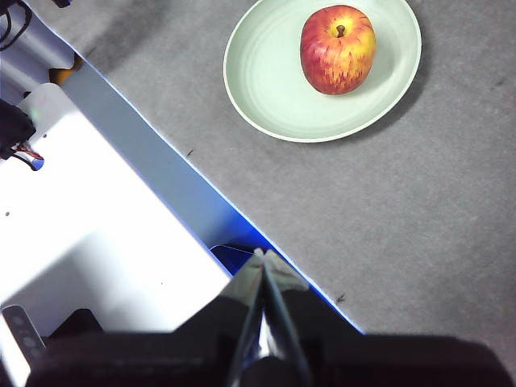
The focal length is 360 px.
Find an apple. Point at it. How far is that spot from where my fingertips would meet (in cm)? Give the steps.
Where the fingertips would meet: at (264, 262), depth ≈ 13.4 cm
Apple: at (338, 48), depth ≈ 31.6 cm
Ahead = object depth - fingertip depth = 31.6 - 13.4 = 18.2 cm
Right of the fingertips ≈ 6.4 cm
Down from the fingertips ≈ -15.0 cm
Total distance = sqrt(ahead^2 + right^2 + down^2) = sqrt(18.2^2 + 6.4^2 + (-15.0)^2) = 24.4 cm
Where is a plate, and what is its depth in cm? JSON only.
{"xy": [274, 81], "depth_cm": 40.3}
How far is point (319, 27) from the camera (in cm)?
32.7
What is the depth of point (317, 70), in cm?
33.7
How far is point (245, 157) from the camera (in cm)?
38.6
